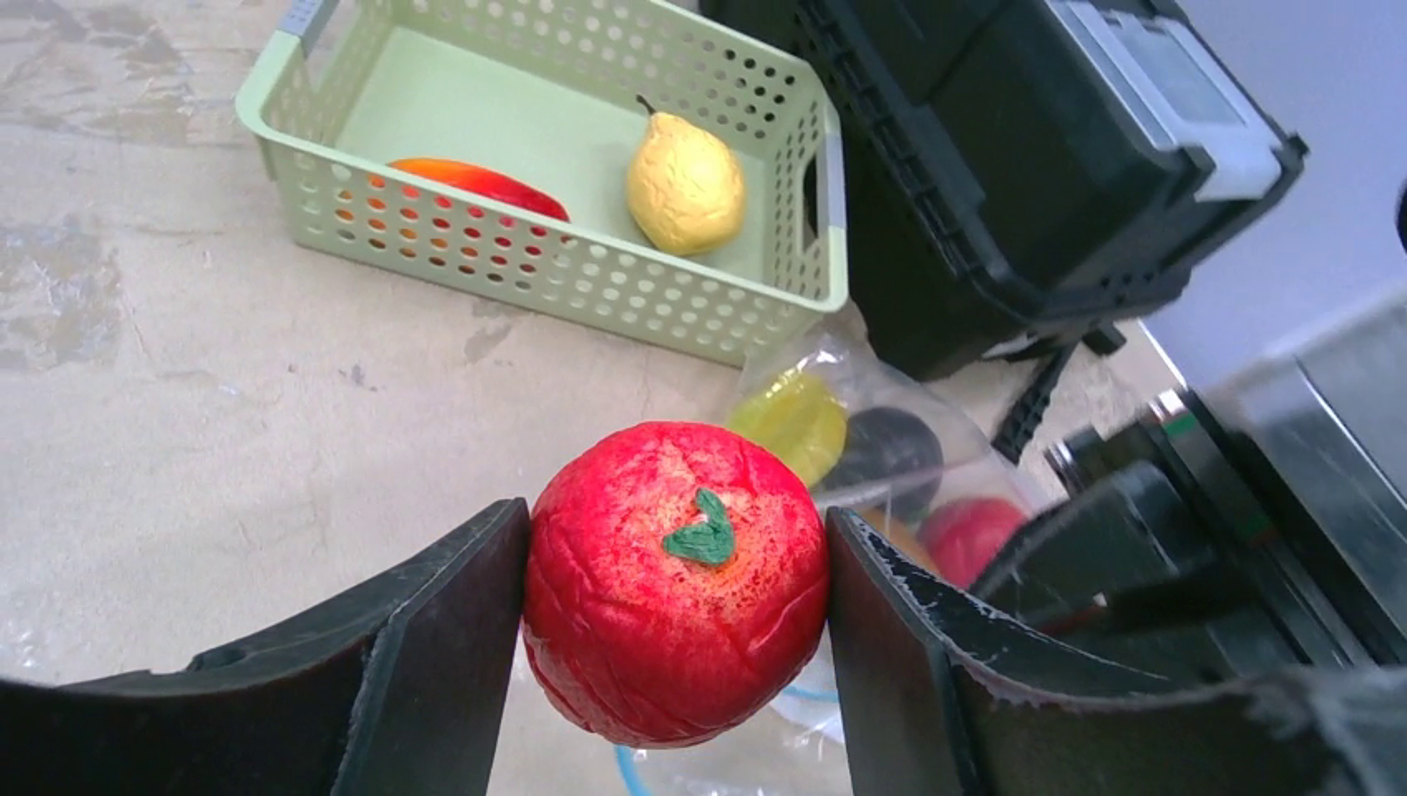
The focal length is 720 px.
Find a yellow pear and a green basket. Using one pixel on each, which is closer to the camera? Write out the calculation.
Yellow pear: at (686, 191), depth ~ 40.9 cm
Green basket: at (495, 83), depth ~ 47.0 cm
Comparison: 40.9 < 47.0
Closer: yellow pear
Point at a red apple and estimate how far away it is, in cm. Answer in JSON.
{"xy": [964, 531], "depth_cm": 38.0}
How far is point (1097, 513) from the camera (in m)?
0.156
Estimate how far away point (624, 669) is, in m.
0.119
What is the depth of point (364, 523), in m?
0.319
